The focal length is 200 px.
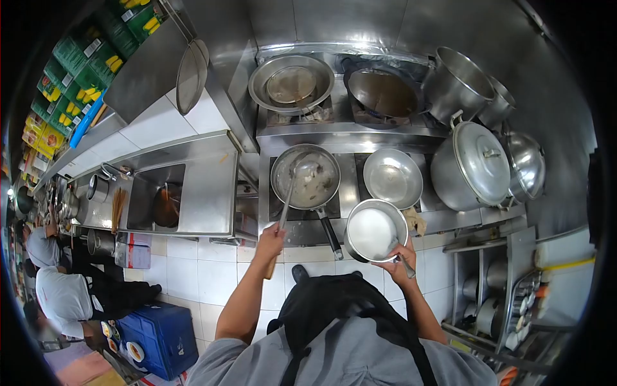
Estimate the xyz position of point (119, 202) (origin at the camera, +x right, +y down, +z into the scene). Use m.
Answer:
(-1.069, 0.023, 0.792)

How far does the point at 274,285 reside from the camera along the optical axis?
139.8cm

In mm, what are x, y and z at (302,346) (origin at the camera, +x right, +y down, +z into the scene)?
(1, 222, 236)

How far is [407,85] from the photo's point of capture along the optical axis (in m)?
0.809

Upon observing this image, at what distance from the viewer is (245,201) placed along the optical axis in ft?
5.093

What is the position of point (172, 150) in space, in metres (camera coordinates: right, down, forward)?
(-0.619, -0.229, 0.783)

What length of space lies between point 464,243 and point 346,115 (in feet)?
5.442

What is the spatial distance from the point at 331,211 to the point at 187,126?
0.715 m

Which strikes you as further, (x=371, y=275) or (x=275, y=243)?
(x=371, y=275)

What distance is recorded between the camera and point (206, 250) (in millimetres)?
1491

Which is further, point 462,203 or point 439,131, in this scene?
point 439,131

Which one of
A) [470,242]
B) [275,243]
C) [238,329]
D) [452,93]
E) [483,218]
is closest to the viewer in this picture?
[238,329]

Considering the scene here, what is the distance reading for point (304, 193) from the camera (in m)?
0.822

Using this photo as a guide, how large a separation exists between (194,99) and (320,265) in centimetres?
137.9

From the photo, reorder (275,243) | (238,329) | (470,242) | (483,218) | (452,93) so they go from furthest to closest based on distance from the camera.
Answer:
(470,242) > (483,218) > (452,93) > (275,243) > (238,329)

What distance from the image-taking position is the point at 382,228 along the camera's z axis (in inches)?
21.69

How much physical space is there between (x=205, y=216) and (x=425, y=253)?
65.80 inches

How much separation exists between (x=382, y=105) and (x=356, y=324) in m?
1.358

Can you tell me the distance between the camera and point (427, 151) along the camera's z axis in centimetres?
85.0

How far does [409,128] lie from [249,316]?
1.152m

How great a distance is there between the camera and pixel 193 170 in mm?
845

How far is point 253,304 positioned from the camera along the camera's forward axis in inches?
17.20
